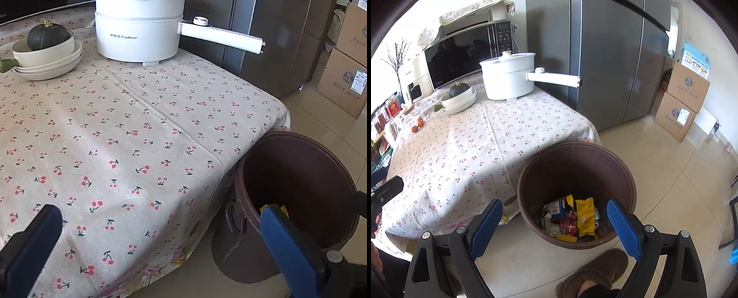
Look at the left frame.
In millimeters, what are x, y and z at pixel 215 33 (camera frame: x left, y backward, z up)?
(-79, -507, 270)

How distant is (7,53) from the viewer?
0.479 metres

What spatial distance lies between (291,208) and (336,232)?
0.180 m

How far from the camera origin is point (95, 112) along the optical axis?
0.381m

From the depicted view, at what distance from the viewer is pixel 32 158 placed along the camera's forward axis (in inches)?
11.75

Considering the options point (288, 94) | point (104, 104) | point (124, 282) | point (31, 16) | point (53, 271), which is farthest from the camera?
point (288, 94)

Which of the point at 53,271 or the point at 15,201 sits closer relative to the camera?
the point at 53,271

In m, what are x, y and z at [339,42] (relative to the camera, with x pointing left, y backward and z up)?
(-0.905, -1.023, 0.583)

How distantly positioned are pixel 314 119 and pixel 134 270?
1066 millimetres

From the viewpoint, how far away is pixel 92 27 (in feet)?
2.049

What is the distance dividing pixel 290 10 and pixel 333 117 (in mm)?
692

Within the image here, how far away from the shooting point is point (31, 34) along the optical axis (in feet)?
1.316

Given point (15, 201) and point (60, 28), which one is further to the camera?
point (60, 28)

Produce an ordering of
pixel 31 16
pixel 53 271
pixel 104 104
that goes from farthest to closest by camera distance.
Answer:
1. pixel 31 16
2. pixel 104 104
3. pixel 53 271

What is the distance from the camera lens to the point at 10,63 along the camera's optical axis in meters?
0.374

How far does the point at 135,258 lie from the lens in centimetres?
25.5

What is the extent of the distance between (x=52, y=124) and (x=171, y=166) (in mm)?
219

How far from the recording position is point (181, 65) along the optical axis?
561 mm

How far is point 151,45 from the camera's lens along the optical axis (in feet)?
1.641

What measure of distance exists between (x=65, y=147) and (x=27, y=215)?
0.412 feet

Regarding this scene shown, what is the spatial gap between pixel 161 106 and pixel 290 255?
366 millimetres

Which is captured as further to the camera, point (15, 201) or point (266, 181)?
point (266, 181)

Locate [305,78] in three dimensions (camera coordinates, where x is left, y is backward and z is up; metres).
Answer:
(-0.684, -1.151, 0.379)
